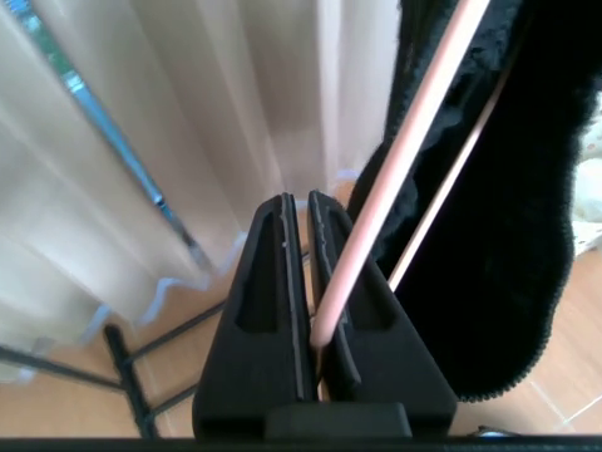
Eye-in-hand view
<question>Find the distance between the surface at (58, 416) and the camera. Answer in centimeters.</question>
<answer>109.0 cm</answer>
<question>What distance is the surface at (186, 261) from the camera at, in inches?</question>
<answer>42.1 in</answer>
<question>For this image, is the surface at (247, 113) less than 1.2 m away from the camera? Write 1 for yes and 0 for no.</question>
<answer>1</answer>
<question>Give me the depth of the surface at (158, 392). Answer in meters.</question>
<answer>1.095 m</answer>
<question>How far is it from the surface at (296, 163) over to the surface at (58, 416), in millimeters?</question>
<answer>975 mm</answer>
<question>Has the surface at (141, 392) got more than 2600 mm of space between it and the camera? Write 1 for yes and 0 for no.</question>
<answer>0</answer>
